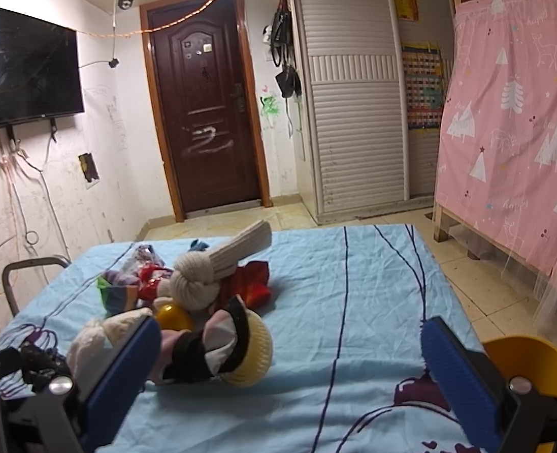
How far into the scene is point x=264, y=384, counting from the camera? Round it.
0.2 meters
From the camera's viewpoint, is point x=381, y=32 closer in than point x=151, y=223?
Yep
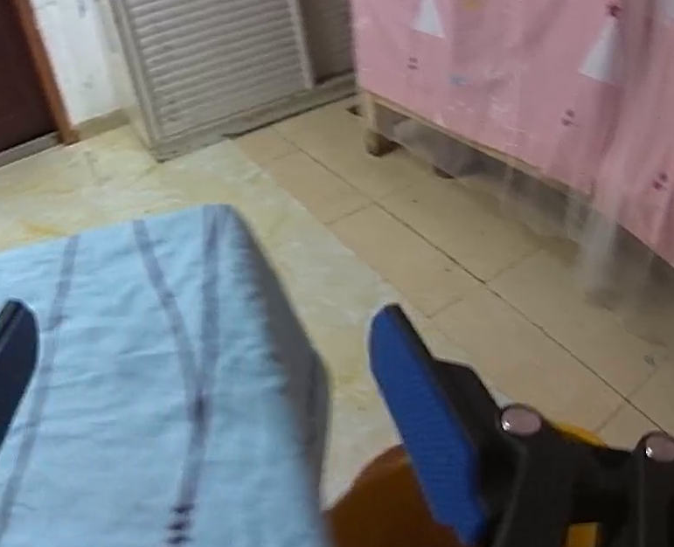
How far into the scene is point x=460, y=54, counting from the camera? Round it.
1.4 meters
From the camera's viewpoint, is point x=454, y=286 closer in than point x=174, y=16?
Yep
